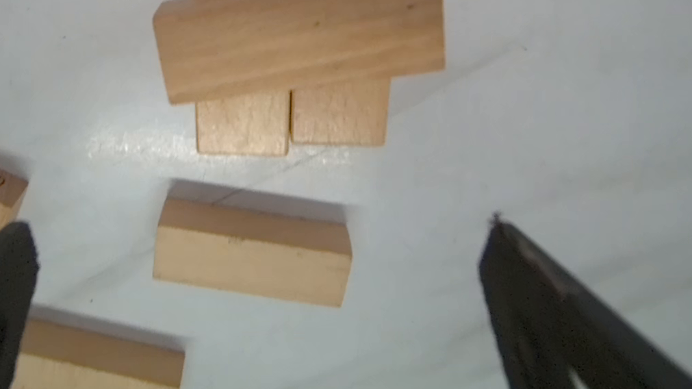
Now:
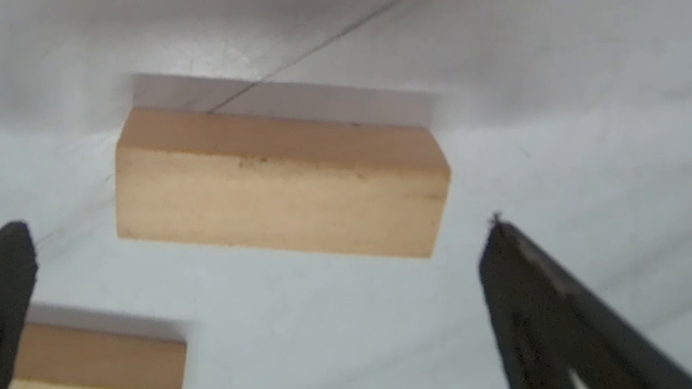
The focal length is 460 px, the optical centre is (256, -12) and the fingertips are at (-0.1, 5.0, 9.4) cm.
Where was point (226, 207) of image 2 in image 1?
[218, 265]
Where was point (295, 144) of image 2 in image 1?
[262, 230]
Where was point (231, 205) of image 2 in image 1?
[222, 264]
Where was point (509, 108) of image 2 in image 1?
[394, 217]
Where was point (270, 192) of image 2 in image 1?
[245, 259]
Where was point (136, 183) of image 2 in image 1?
[166, 246]
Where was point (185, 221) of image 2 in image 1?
[194, 272]
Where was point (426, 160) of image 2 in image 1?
[338, 246]
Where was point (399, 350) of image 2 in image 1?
[326, 369]
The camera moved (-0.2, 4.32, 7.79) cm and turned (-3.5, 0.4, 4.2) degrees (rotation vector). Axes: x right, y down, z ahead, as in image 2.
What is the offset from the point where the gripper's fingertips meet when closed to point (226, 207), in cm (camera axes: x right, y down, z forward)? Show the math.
Match in image 1: (218, 265)
Lens distortion: small, but non-square pixels can throw off triangulation
Estimated depth ≈ 10.5 cm
Right of the camera ≈ -0.7 cm
Down from the camera ≈ 4.7 cm
From the fingertips = (right, down, depth) - fingertips = (-0.7, 4.7, 10.5) - (-0.1, 5.0, 9.4) = (-0.6, -0.3, 1.1) cm
Between the fingers? maybe
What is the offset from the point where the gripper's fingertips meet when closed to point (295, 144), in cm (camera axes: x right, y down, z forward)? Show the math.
Match in image 1: (262, 230)
Lens distortion: small, but non-square pixels can throw off triangulation
Estimated depth ≈ 10.6 cm
Right of the camera ≈ 0.9 cm
Down from the camera ≈ 3.4 cm
From the fingertips = (right, down, depth) - fingertips = (0.9, 3.4, 10.6) - (-0.1, 5.0, 9.4) = (1.0, -1.6, 1.2) cm
Between the fingers? no
